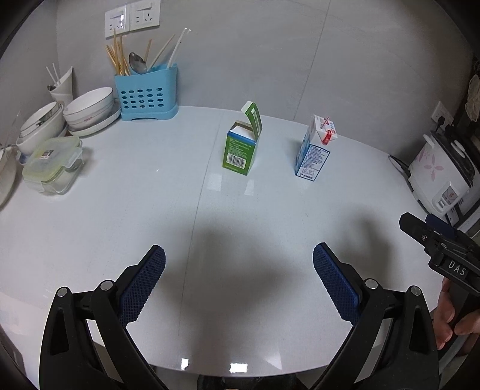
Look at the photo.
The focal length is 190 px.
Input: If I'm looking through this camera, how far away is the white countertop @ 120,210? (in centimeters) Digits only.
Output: 24.3
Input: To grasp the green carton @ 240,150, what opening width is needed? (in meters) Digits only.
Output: 0.049
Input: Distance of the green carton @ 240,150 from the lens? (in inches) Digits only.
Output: 11.1
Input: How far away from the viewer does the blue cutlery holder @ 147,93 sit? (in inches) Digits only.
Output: 13.5
